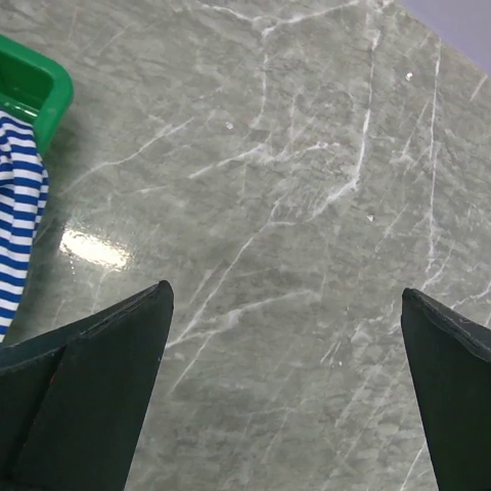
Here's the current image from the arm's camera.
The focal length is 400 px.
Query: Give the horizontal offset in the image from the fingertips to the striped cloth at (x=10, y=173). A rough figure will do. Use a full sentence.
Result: The arm's lateral step to align the jaws with the striped cloth is 165 mm to the left.
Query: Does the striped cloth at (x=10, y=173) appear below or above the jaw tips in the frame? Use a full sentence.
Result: The striped cloth at (x=10, y=173) appears above the jaw tips in the frame.
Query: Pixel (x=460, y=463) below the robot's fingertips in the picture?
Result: Yes.
